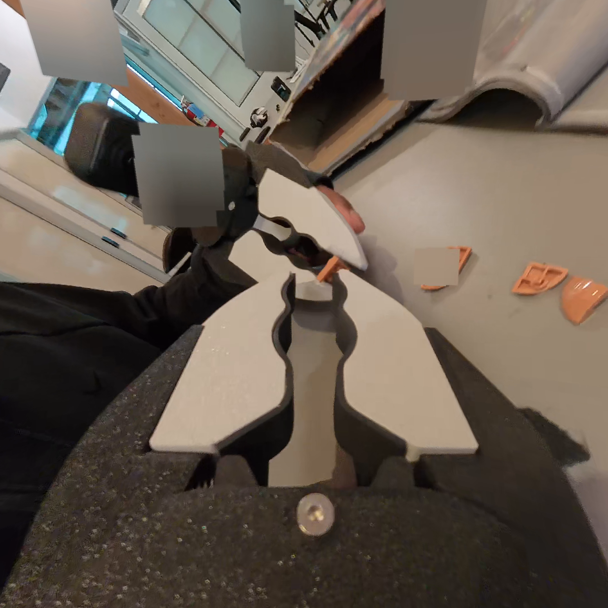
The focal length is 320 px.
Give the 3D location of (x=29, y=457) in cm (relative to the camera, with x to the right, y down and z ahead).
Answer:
(-18.3, 10.3, 22.1)

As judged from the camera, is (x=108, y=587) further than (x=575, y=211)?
No

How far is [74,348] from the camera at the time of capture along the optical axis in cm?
29.9

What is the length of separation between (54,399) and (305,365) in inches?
7.67

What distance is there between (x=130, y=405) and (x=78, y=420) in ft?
0.753

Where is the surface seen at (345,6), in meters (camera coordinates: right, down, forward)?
(0.533, -3.780, 3.896)

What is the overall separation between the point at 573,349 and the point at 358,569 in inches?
4.92

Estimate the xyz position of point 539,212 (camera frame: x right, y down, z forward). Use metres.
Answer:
(0.123, -0.048, 0.158)

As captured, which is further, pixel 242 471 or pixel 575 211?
pixel 575 211

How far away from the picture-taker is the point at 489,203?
186mm

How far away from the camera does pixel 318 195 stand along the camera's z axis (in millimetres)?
174

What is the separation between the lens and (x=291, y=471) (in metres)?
0.204

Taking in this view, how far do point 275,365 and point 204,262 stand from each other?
31.0 cm

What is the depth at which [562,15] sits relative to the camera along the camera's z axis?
6.20 inches

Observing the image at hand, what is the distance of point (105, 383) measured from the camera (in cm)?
28.6

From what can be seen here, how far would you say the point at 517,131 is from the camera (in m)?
0.197

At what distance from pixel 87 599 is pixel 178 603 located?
1.2cm

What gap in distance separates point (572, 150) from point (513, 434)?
0.573 feet

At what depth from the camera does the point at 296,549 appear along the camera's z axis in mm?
47

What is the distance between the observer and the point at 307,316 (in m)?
0.282
